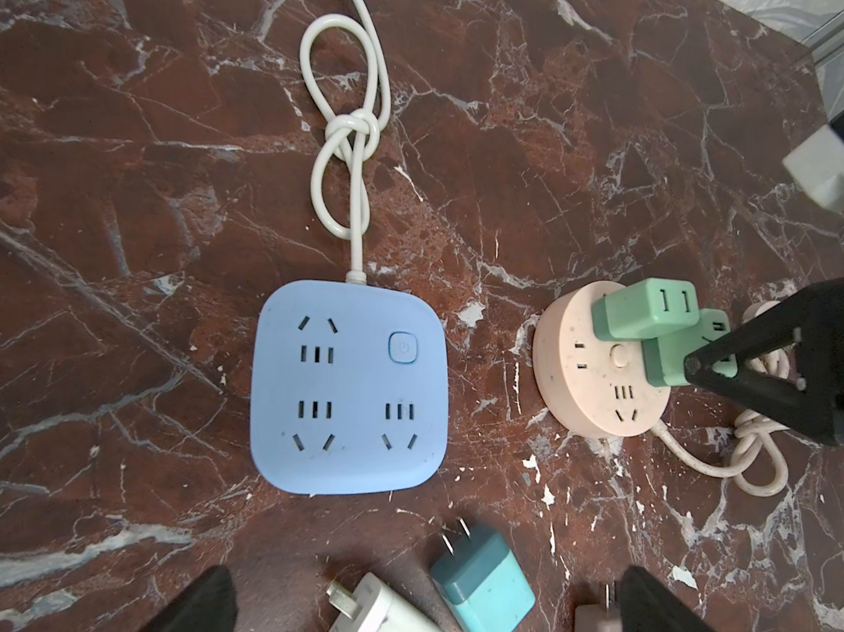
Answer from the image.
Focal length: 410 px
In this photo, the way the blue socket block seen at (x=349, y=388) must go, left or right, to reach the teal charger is right.
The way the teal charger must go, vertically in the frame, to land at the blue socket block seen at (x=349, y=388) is up.
